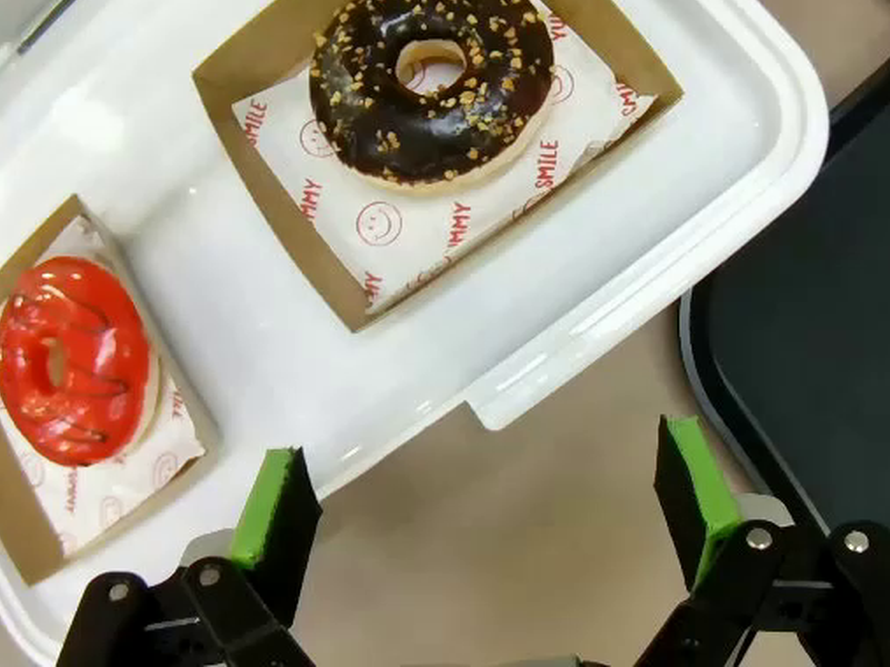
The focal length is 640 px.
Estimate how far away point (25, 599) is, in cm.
25.6
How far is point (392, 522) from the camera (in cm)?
24.3
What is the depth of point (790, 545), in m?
0.090
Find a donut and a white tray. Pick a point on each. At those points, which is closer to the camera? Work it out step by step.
Donut: pixel (464, 13), depth ≈ 22.2 cm
White tray: pixel (93, 114), depth ≈ 28.7 cm
Comparison: 22.2 < 28.7
Closer to the camera: donut
